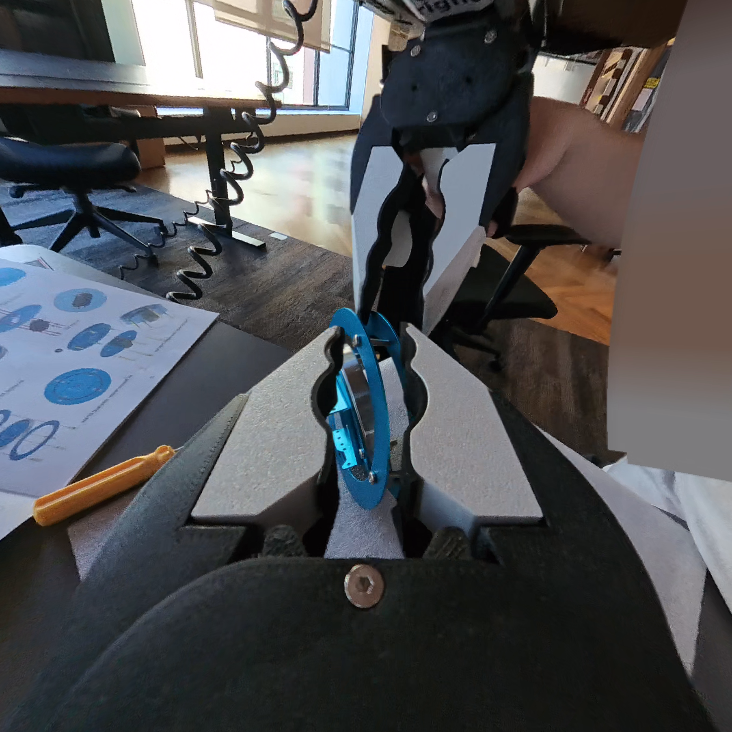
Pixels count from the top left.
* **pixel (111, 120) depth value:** 40.7 inches
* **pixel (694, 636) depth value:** 7.5 inches
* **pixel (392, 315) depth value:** 11.1 inches
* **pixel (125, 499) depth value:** 8.2 inches
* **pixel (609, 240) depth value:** 11.5 inches
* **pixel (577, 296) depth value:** 87.5 inches
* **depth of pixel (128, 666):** 1.8 inches
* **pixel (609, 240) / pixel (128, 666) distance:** 15.2 inches
